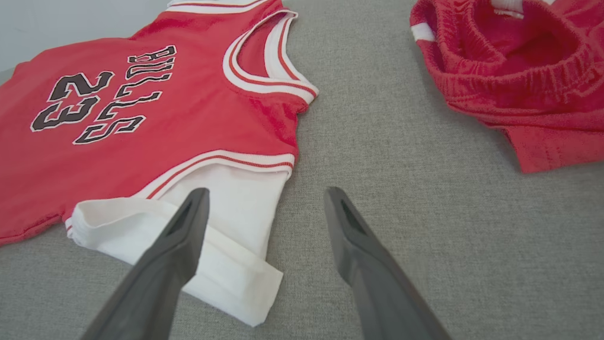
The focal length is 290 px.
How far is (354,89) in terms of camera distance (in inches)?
8.74

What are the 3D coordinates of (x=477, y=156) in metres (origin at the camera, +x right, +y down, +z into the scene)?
(0.101, -0.008, 0.177)

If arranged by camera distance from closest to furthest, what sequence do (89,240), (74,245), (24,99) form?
(89,240) → (74,245) → (24,99)

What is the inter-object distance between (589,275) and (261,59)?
258 millimetres

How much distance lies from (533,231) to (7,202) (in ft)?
1.208

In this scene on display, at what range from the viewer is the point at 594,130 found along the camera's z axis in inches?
6.20

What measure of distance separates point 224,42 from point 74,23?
488 mm

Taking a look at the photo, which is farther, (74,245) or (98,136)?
(98,136)

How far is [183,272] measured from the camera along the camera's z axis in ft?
0.259

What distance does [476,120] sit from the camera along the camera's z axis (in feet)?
0.625

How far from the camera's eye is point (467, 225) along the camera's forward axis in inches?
6.23

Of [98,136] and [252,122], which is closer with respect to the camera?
[252,122]

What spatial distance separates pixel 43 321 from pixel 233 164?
0.162 meters

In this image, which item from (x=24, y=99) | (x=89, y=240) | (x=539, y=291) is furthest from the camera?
(x=24, y=99)

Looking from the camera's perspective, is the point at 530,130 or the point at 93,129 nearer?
the point at 530,130

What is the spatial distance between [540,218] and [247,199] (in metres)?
0.154

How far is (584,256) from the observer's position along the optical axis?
14.2cm

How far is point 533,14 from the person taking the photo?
0.560 ft

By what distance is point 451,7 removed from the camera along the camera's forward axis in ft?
0.670

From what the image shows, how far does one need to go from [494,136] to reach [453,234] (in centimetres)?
7.0

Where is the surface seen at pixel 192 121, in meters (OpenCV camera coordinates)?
(-0.089, -0.040, 0.229)

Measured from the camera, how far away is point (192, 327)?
0.156 metres

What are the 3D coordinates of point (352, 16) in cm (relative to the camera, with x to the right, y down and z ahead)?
(5.0, -15.1, 28.8)
